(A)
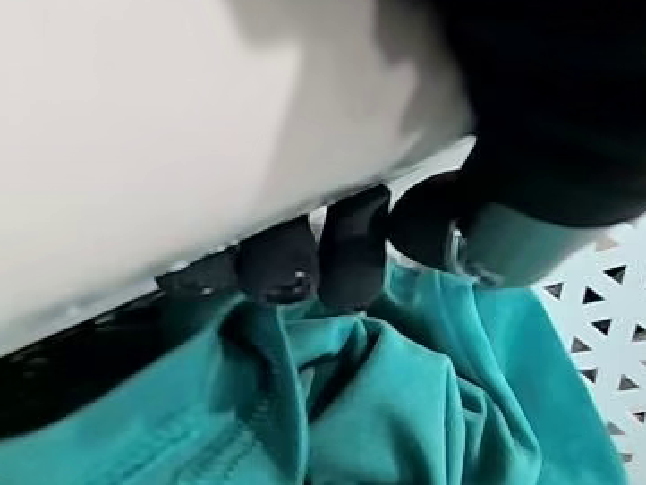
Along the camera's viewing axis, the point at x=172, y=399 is 9.8 centimetres out.
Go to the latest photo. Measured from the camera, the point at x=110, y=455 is 8.8 centimetres away.
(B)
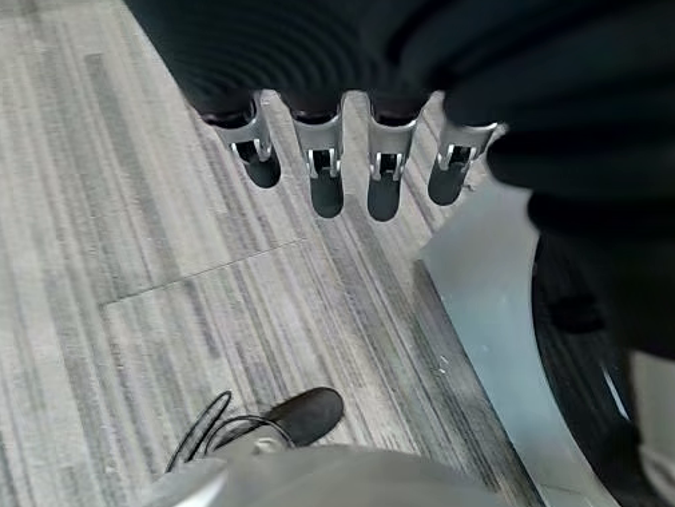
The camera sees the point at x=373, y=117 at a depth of 13.0 centimetres.
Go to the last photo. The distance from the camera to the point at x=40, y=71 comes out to 64.7 centimetres.
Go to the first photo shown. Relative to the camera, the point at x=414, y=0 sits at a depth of 7.4 centimetres.
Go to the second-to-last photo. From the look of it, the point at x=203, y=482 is 9.9 centimetres from the camera.
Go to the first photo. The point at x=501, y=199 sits 9.0 centimetres from the camera.
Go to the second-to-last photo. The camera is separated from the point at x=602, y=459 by 19.7 centimetres.
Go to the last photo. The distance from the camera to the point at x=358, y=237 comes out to 64.2 centimetres.
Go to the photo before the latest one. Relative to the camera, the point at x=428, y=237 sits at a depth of 10.3 centimetres.
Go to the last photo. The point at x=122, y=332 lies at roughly 55.9 centimetres from the camera.
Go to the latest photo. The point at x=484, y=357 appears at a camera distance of 57.0 centimetres.
